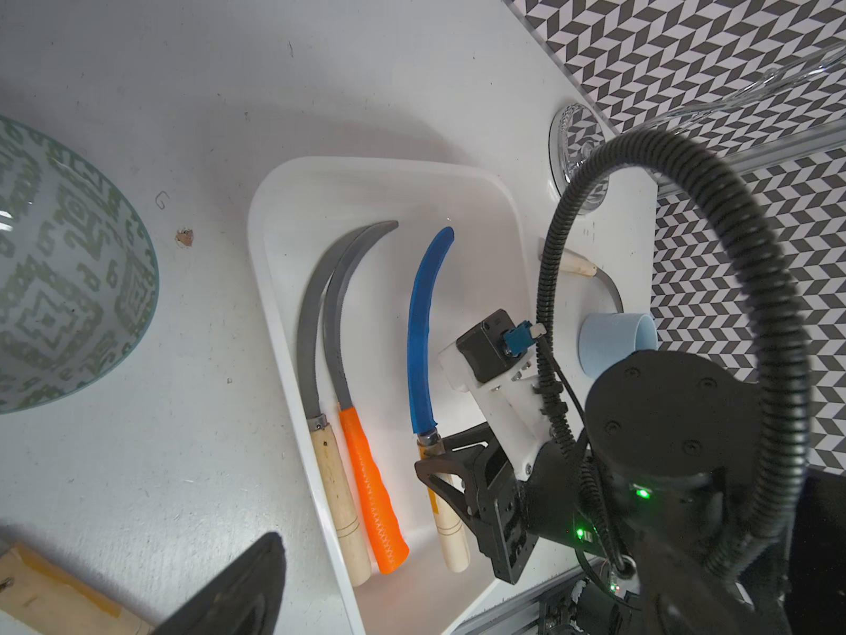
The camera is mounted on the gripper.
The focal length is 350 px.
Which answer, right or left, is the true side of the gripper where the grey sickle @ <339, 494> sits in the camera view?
Left
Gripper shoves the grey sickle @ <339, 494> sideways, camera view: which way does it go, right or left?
Left
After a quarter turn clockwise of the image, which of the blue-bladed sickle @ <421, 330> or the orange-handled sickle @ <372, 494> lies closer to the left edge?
The orange-handled sickle
